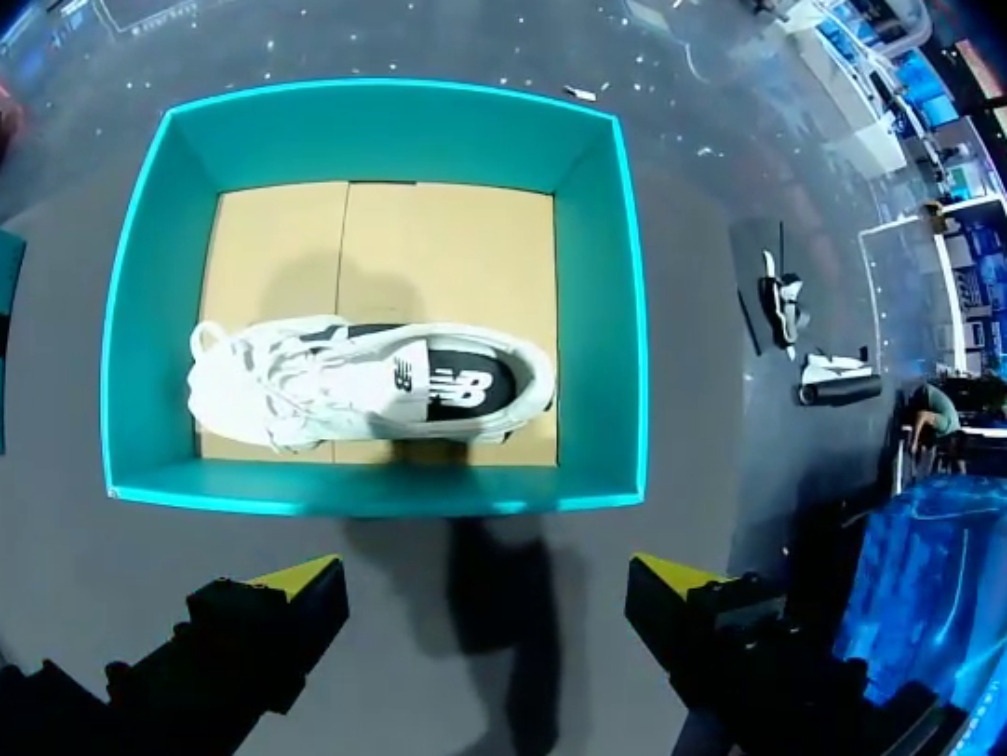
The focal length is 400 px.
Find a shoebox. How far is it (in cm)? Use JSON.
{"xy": [393, 202], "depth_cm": 33.3}
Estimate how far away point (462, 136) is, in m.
0.268
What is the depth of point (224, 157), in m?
0.237
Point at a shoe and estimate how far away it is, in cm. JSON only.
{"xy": [295, 384], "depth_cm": 24.6}
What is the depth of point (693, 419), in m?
0.420
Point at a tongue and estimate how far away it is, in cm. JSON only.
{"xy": [389, 384], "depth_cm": 24.8}
